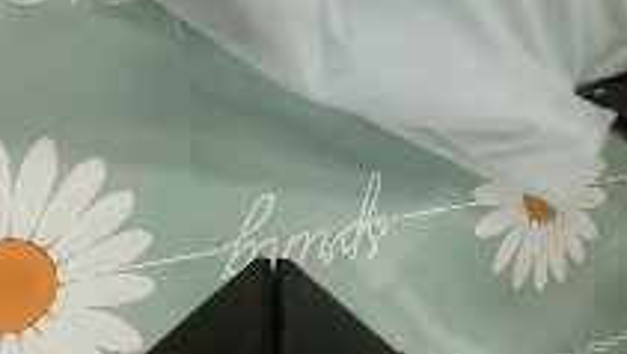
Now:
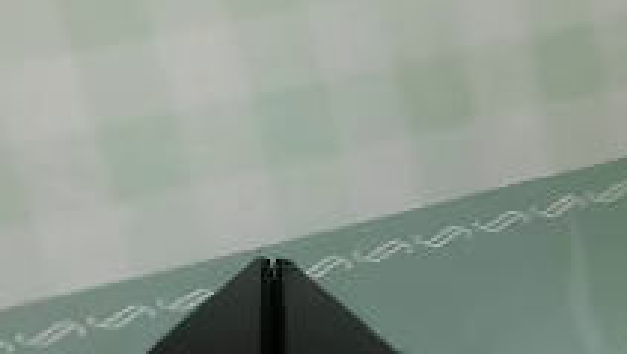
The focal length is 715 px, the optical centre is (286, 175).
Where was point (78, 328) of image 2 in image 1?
out of view
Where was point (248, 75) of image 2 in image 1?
out of view
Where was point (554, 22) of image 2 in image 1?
out of view
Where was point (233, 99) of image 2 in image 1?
out of view
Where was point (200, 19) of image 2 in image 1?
out of view
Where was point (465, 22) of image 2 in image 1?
out of view
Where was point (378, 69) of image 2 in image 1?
out of view
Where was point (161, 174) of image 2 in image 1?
out of view
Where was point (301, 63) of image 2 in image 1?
out of view
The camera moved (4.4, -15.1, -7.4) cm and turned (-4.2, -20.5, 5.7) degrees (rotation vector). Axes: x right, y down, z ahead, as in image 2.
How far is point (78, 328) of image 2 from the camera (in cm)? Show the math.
Match in image 1: out of view, so can't triangulate
Depth by eye ≈ 34.6 cm
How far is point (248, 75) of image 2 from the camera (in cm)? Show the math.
Match in image 1: out of view, so can't triangulate
Depth by eye ≈ 35.3 cm
